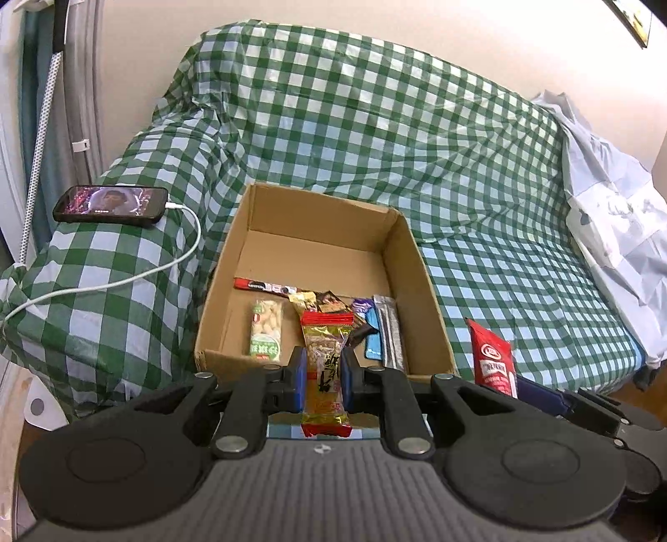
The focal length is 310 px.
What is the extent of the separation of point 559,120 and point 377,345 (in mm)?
1083

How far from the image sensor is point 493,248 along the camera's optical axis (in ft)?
2.62

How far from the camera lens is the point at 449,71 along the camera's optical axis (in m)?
0.69

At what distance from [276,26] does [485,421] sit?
2.854 feet

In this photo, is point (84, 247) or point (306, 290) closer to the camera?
point (84, 247)

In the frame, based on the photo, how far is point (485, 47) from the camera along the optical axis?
2.354 ft

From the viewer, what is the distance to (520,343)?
549 millimetres

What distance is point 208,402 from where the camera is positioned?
0.264 feet

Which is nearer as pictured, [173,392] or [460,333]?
[173,392]

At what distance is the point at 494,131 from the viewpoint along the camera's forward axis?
0.77 meters

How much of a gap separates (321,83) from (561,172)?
94.0cm

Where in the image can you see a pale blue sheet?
[613,225]

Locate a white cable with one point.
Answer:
(125, 282)

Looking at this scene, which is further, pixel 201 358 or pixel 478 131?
pixel 478 131

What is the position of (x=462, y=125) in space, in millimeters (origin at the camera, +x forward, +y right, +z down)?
(763, 400, -445)

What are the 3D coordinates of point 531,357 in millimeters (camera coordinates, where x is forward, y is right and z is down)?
(525, 429, 163)

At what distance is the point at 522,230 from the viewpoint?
0.90 m

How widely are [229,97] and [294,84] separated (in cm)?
16.3

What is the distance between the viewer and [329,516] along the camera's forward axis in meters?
0.04

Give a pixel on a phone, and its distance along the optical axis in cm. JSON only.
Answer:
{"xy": [111, 204], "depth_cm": 32.5}

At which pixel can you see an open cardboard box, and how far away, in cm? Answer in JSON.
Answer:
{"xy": [402, 250], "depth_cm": 52.8}
